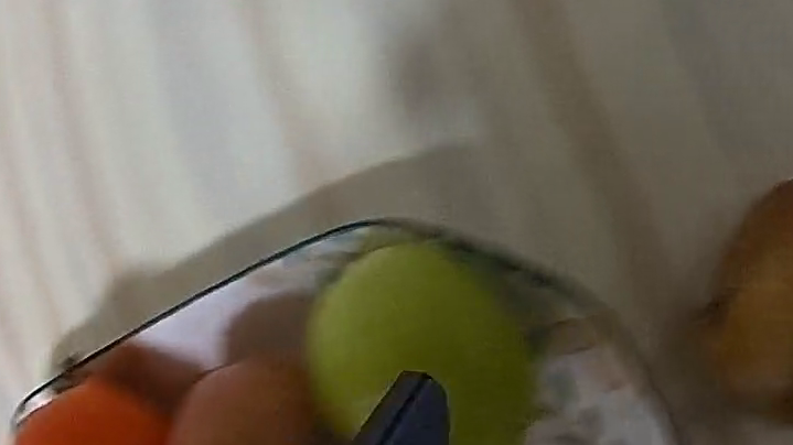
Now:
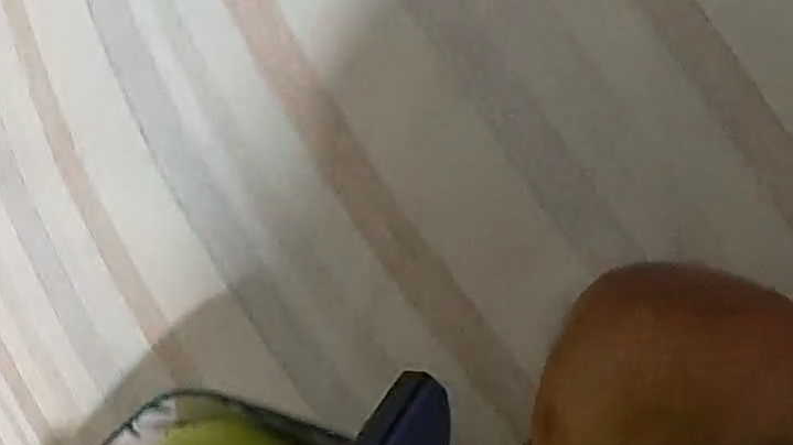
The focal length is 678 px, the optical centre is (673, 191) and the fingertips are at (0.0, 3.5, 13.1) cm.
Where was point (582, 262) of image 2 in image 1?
[738, 185]
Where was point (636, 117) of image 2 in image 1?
out of view
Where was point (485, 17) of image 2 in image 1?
out of view
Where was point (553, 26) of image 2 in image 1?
[745, 9]
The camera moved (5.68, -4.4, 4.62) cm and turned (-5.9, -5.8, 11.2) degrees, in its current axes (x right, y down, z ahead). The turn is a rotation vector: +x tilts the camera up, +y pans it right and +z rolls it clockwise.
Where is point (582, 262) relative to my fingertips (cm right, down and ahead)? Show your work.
Match in image 1: (738, 185)
Lens distortion: small
With the camera's turn undone = (738, 185) rotated by (5.9, 5.8, -11.2) degrees = (799, 95)
Disparity in x = 799 − 582 = 217 px
Pixels from centre = 799 − 673 = 126 px
Depth = (focal length × move right − pixels from centre × move ahead) ÷ disparity = (678 × 5.68 − 126 × 4.62) ÷ 217 = (3851.04 − 582.12) ÷ 217 = 3268.92 ÷ 217 = 15.1 cm
Right of the camera = (x − centre x) × depth ÷ focal length = (582 − 673) × 15.1 ÷ 678 = -2.0 cm
Down from the camera = (y − centre y) × depth ÷ focal length = (262 − 191) × 15.1 ÷ 678 = 1.6 cm
Offset = (right, down, depth) − fingertips = (-2.0, 1.6, 15.1) − (0.0, 3.5, 13.1) = (-2.0, -1.9, 2.0) cm
Between the fingers? no
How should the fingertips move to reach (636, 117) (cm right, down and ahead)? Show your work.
Match in image 1: out of view, so can't triangulate
Depth by eye ≈ 15.0 cm
Right of the camera = (x − centre x) × depth ÷ focal length = (636 − 673) × 15.0 ÷ 678 = -0.8 cm
Down from the camera = (y − centre y) × depth ÷ focal length = (117 − 191) × 15.0 ÷ 678 = -1.6 cm
Offset = (right, down, depth) − fingertips = (-0.8, -1.6, 15.0) − (0.0, 3.5, 13.1) = (-0.8, -5.1, 1.9) cm
Between the fingers? no
